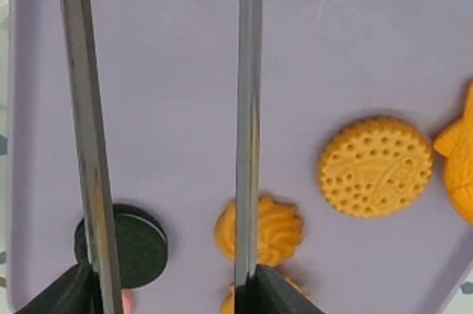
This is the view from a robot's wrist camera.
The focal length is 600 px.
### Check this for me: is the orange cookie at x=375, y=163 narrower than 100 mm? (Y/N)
Y

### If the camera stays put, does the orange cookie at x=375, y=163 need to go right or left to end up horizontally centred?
Left

